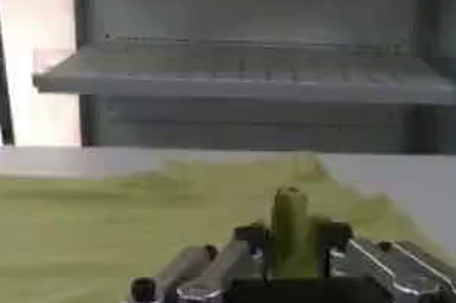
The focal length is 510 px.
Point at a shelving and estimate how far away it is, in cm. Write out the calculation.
Location: (127, 69)
Opposite edges: (51, 67), (441, 77)
Span in pixels = √((441 − 51)² + (77 − 67)²) = 390 px
Actual span ≈ 85.9 cm
Depth = focal length × actual span ÷ span in pixels = 510 × 85.9 ÷ 390 = 112.3 cm
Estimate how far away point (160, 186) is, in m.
0.428
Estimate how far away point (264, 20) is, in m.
1.376
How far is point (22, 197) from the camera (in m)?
0.400
